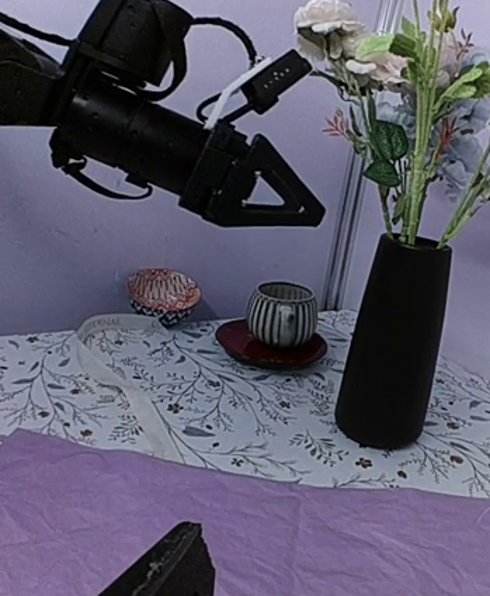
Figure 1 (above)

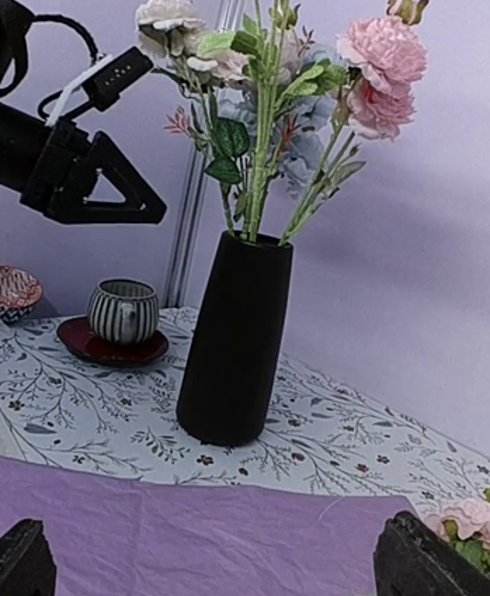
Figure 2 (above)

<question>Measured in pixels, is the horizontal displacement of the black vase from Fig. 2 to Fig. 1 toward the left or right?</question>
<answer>Right</answer>
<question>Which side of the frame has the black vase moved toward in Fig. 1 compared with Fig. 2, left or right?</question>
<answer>Right</answer>
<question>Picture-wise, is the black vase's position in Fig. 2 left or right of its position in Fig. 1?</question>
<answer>Left</answer>
